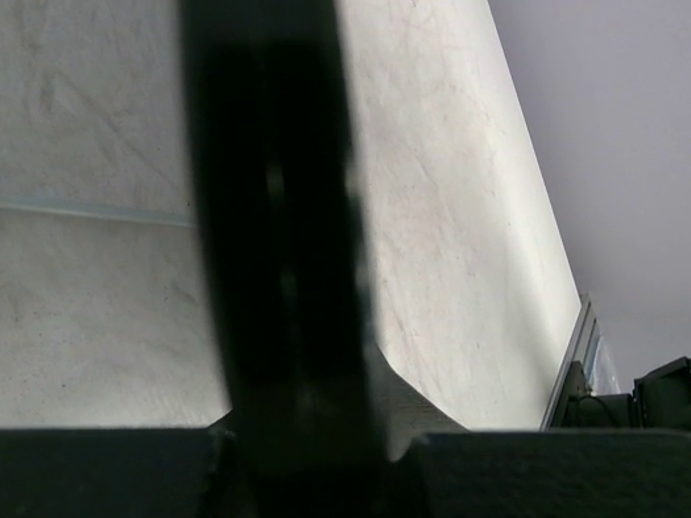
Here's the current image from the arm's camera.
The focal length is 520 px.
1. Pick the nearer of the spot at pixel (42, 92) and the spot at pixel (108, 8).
The spot at pixel (42, 92) is closer.
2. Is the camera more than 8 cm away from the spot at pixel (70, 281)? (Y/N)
Y.
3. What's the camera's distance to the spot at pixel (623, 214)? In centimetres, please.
Looks like 74.7 cm.
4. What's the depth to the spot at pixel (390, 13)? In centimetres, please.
Looks like 42.6 cm.
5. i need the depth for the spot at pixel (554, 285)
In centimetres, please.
The depth is 65.7 cm.
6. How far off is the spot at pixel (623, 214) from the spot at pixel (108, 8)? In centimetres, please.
roughly 73.7 cm
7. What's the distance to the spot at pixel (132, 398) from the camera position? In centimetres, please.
Its depth is about 16.9 cm.
